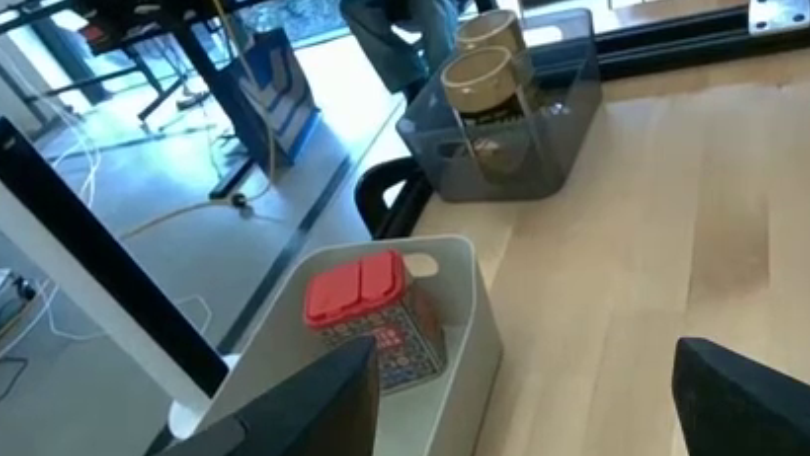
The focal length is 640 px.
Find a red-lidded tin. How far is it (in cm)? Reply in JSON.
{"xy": [362, 299], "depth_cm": 39.0}
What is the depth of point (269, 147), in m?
2.875
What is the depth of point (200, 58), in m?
2.734
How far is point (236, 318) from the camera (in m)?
2.116
